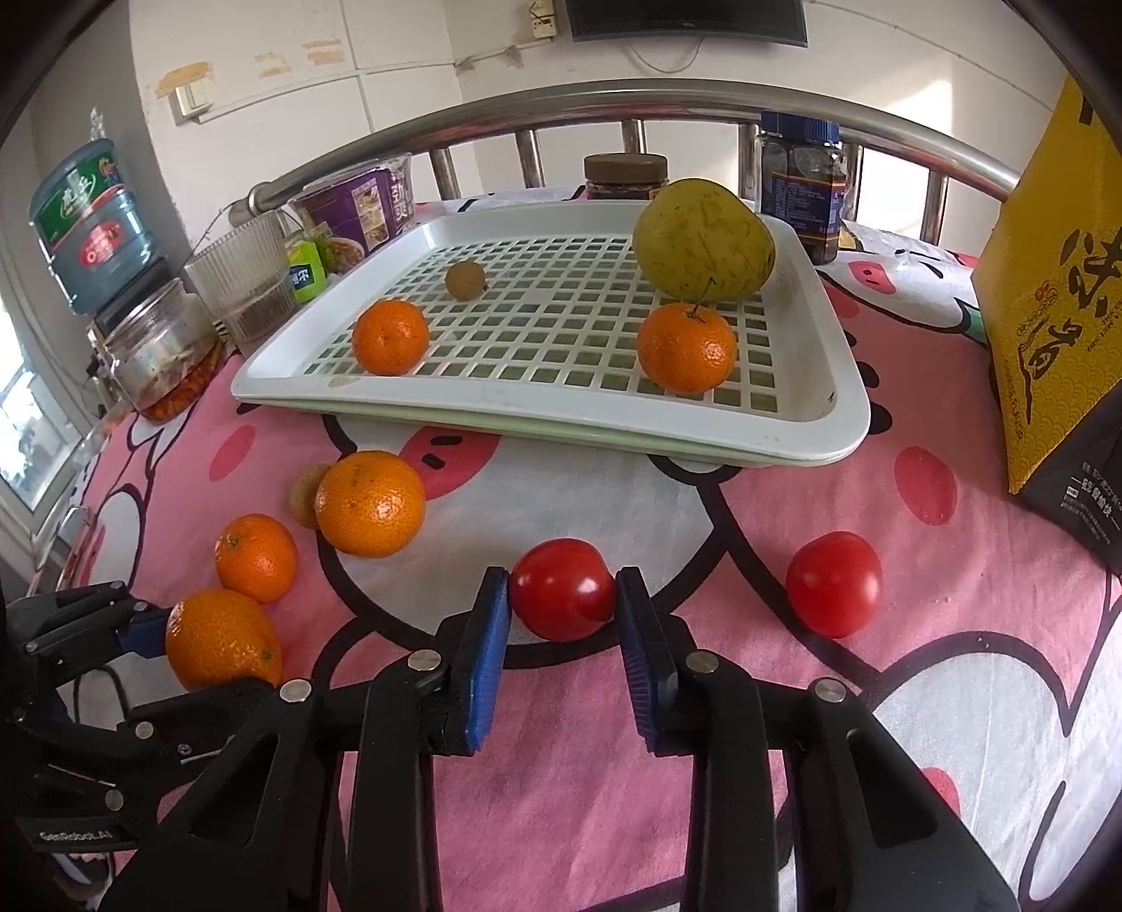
In real life, the one that is shorter in length out of the large yellow-green fruit at (699, 245) and the red tomato at (562, 587) is the red tomato.
Camera depth of the red tomato at (562, 587) relative to the white slotted tray at (531, 359): closer.
Carrying the white slotted tray at (531, 359) to the small brown fruit at (301, 495) means a horizontal move to the left in the frame.
Toward the red tomato at (562, 587), the white slotted tray at (531, 359) must move in the image in this vertical direction: down.
